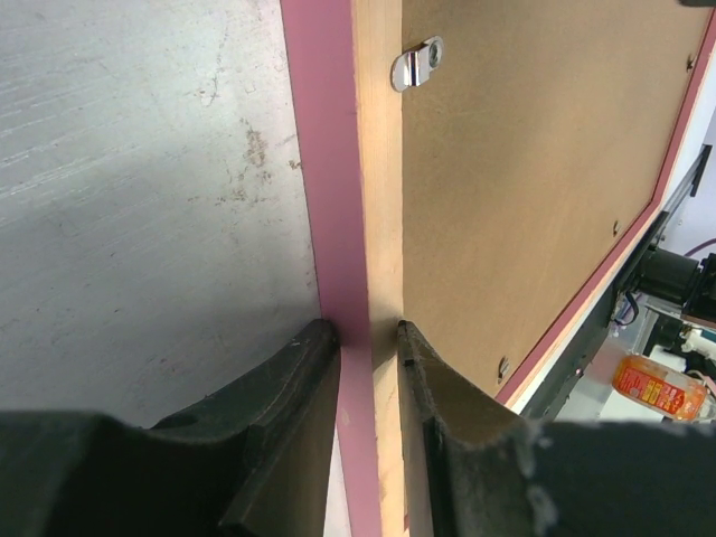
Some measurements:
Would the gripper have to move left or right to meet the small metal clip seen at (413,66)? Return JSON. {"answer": "right"}
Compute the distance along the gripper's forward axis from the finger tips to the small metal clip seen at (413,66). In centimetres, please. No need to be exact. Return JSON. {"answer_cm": 2}
